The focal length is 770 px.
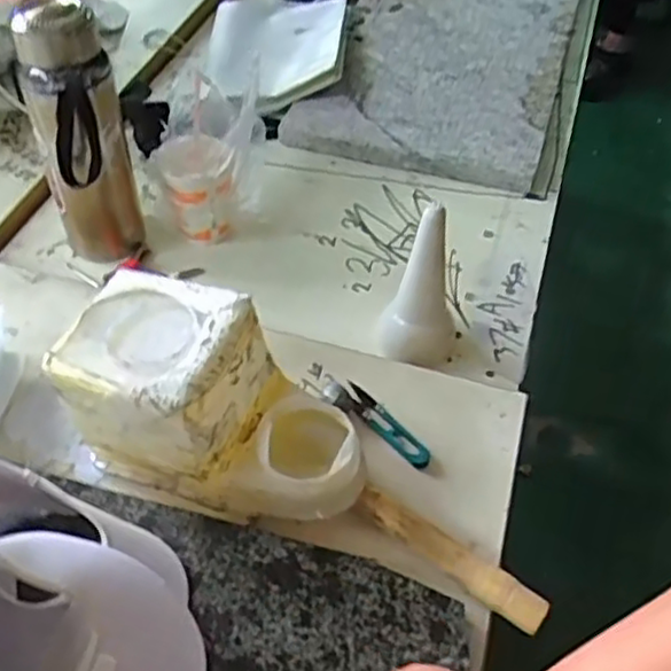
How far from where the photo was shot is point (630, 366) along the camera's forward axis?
1852mm

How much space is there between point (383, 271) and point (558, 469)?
0.871 metres

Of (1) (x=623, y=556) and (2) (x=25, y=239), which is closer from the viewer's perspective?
(2) (x=25, y=239)

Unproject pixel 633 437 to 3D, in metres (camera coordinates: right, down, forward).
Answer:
(0.575, 0.198, 1.482)

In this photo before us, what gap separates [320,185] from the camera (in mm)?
875

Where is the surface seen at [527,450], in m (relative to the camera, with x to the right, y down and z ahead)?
(0.374, 0.225, 1.495)

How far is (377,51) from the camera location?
1.021 metres

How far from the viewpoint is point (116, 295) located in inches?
21.56

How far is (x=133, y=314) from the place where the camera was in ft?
1.751

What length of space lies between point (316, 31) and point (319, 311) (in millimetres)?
471

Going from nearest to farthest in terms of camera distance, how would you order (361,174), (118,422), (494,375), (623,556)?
(118,422), (494,375), (361,174), (623,556)

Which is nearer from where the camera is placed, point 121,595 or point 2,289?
point 121,595

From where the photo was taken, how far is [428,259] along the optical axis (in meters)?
0.642

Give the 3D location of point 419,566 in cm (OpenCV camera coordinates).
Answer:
(6.0, 16.5, 54.2)

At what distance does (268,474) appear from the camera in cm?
51.8

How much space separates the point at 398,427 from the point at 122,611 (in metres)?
0.267

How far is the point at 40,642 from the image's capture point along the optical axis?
0.464 metres

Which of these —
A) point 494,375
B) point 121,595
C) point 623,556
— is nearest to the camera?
point 121,595

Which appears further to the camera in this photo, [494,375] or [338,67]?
[338,67]

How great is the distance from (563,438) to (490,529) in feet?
3.217

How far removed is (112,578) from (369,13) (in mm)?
857

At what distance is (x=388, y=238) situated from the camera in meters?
0.818

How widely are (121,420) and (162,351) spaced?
54 millimetres
